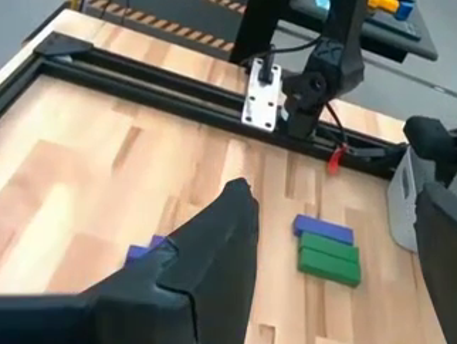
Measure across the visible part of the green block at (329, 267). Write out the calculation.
True size ≈ 7.6 cm
Edge pixels: (298, 258), (359, 277)
Size in pixels = √((359 − 298)² + (277 − 258)²) = 64 px
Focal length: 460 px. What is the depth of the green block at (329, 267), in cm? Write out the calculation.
Depth = focal length × true size / size in pixels = 460 × 7.6 / 64 = 54.6 cm
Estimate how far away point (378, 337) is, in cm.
50.0
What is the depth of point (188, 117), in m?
0.66
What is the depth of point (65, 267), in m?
0.43
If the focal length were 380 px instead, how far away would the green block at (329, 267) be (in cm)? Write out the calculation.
Depth = focal length × true size / size in pixels = 380 × 7.6 / 64 = 45.1 cm
